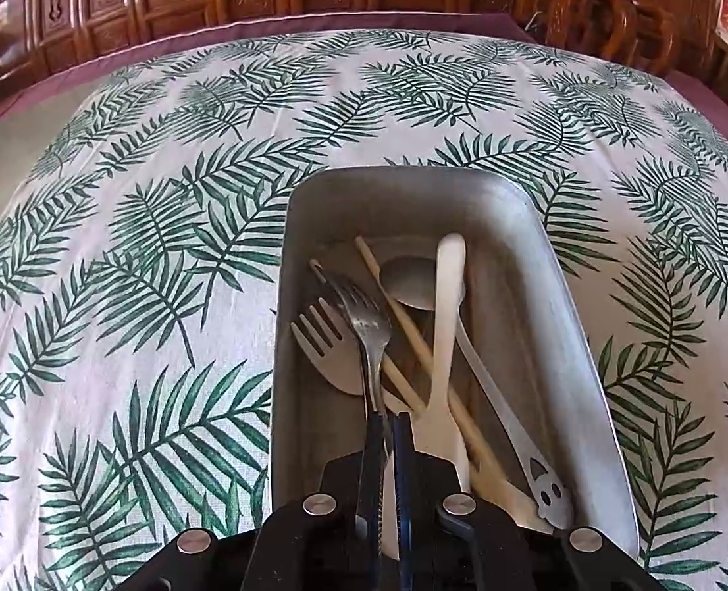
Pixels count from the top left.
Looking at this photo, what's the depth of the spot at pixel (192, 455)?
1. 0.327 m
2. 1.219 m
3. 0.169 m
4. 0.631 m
3
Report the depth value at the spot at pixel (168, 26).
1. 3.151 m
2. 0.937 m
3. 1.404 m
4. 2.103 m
2
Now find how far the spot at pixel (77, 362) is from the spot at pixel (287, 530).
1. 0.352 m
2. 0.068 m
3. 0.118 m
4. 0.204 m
4
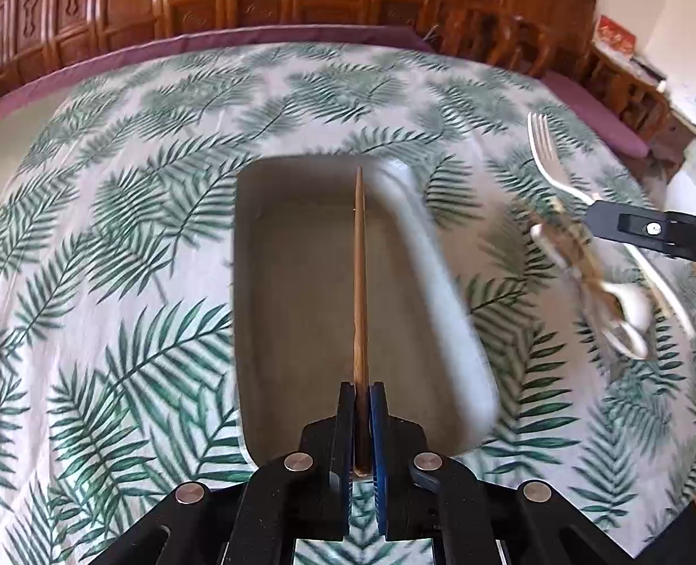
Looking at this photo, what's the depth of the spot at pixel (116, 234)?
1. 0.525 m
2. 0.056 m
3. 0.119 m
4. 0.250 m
4
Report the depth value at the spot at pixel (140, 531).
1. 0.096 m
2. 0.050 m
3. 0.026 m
2
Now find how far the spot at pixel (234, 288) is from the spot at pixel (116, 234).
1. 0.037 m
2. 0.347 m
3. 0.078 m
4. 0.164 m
4
